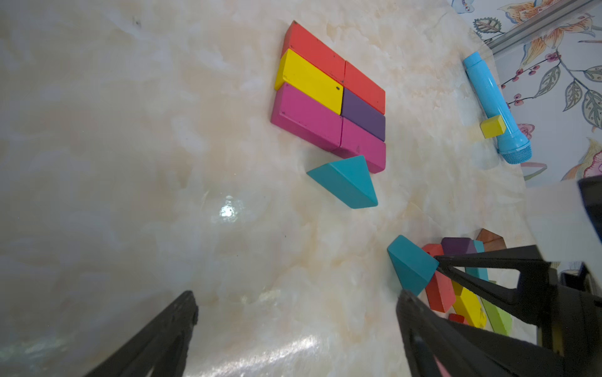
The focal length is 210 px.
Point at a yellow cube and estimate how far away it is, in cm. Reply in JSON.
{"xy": [492, 126], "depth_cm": 41.7}
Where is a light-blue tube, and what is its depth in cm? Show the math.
Position in the image: (513, 142)
Edges: (465, 59), (523, 162)
Apparent size = √((523 - 465)² + (162 - 59)²) = 118 px
True size ≈ 23.0 cm
Distance from the camera = focal length × true size / apparent size = 210 × 23.0 / 118 = 40.9 cm
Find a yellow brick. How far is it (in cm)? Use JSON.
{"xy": [298, 72], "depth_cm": 16.8}
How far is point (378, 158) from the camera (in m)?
0.204
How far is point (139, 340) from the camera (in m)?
0.067
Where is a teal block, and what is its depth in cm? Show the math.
Position in the image: (414, 264)
Edges: (398, 278), (420, 248)
Apparent size = √((420 - 398)² + (278 - 248)²) = 37 px
True size ≈ 3.4 cm
Distance from the camera = focal length × true size / apparent size = 210 × 3.4 / 37 = 19.3 cm
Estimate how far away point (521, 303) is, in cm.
16.8
